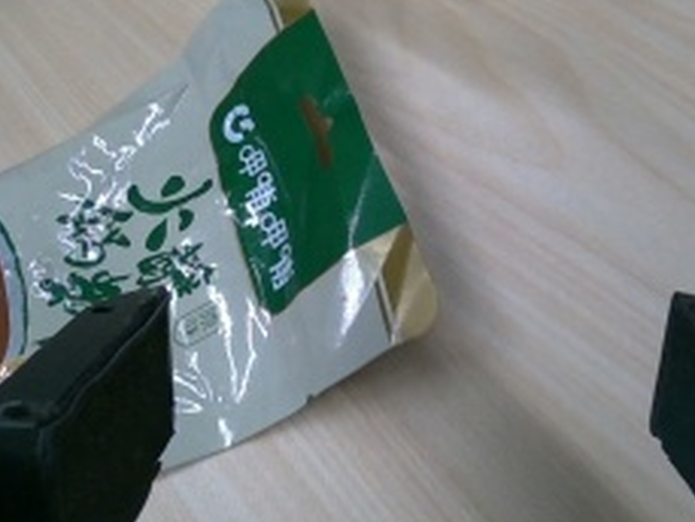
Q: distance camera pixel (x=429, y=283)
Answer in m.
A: 0.147
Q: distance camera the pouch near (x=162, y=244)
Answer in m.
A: 0.195
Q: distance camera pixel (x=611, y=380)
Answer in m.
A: 0.149
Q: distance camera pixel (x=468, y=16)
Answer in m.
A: 0.203
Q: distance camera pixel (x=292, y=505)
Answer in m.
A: 0.159
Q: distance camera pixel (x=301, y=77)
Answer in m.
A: 0.182
